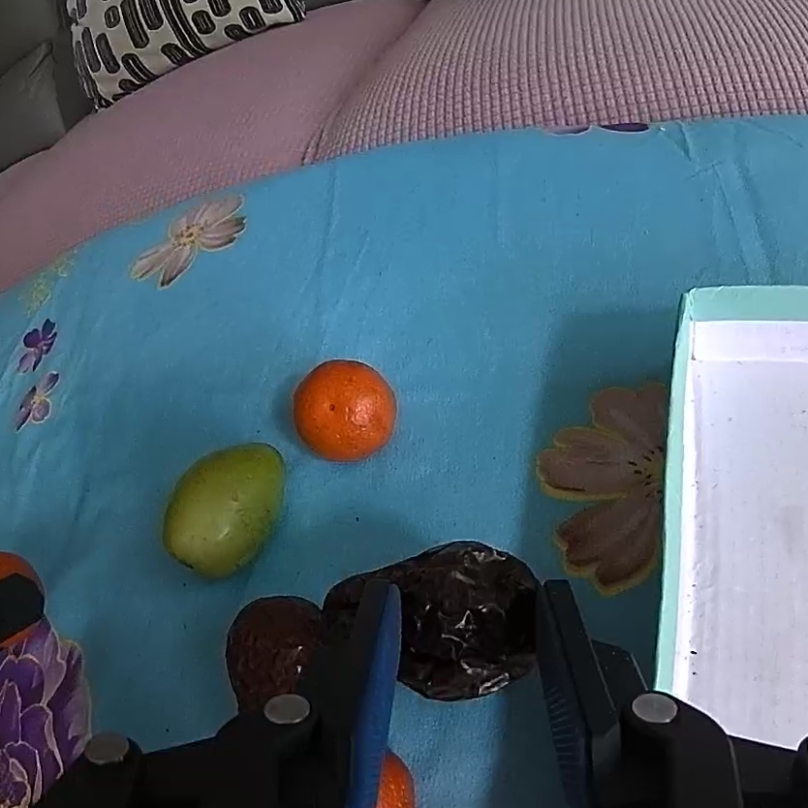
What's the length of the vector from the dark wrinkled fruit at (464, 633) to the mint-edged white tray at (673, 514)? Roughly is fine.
6 cm or so.
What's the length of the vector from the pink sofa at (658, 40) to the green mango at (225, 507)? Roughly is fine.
38 cm or so.
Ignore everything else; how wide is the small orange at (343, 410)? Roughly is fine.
Somewhere near 4 cm.
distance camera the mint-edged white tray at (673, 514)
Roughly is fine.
About 13 cm.
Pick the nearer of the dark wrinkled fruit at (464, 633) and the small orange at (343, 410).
The dark wrinkled fruit is closer.
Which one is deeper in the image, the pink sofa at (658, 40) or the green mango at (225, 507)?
The pink sofa is more distant.
